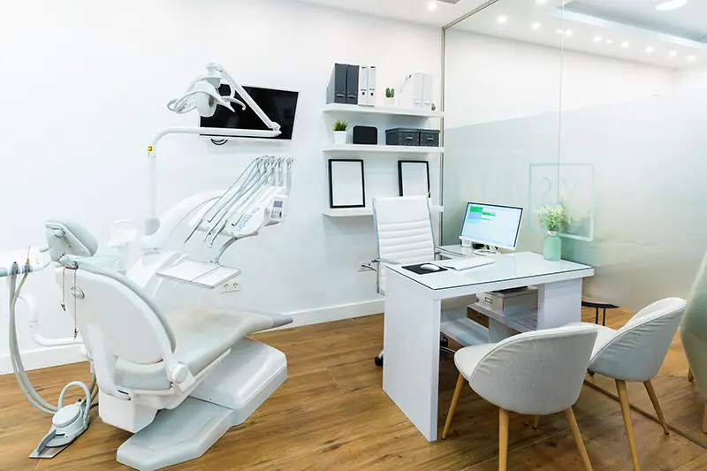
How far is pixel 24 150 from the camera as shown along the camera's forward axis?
2.69 meters

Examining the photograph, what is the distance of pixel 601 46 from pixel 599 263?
129 centimetres

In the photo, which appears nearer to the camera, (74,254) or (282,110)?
(74,254)

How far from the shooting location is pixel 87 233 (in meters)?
1.91

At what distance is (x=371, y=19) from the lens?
3.62m

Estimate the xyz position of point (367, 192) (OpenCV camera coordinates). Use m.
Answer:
(0.12, -0.39, 3.74)

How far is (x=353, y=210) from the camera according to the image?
3.53 m

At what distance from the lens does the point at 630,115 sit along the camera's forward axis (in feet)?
7.54

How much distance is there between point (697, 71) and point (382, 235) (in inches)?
75.8

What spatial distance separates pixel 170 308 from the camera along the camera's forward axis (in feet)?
8.30

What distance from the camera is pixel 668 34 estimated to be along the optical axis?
6.93 ft

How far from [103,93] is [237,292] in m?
1.71

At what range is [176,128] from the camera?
2201 millimetres

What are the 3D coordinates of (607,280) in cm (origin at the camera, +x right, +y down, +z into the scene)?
(152, 27, 250)

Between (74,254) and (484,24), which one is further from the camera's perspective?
(484,24)

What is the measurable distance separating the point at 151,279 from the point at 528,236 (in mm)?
2541

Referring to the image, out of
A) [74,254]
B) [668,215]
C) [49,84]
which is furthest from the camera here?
[49,84]

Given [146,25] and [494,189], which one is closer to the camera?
[146,25]

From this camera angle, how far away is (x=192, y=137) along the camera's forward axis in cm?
309

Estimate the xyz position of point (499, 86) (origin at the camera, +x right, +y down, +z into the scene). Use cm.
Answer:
(118, -121, 336)

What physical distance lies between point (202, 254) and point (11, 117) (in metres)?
1.47

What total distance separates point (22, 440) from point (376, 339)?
7.31 ft

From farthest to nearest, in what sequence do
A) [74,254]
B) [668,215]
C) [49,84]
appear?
[49,84] → [668,215] → [74,254]
